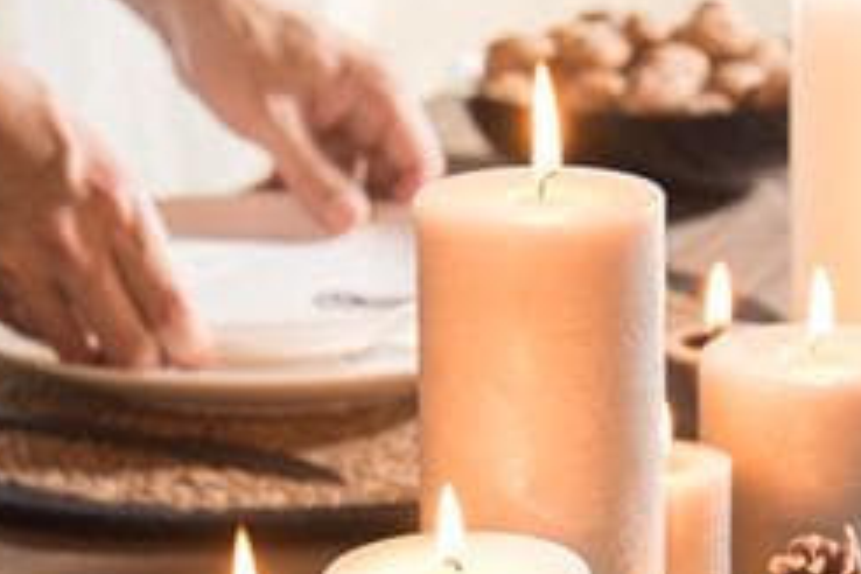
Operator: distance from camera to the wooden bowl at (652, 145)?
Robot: Depth: 2.09 m.
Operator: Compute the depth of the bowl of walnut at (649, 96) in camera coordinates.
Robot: 2.08 m or so.
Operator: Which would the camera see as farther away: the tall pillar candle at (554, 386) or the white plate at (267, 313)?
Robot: The white plate is farther.
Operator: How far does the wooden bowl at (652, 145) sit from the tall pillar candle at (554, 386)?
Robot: Best guess: 0.68 m.
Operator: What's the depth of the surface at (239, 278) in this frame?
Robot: Looks like 1.88 m.
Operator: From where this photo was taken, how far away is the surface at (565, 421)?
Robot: Maybe 1.44 m.
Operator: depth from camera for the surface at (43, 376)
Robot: It's 1.83 m away.
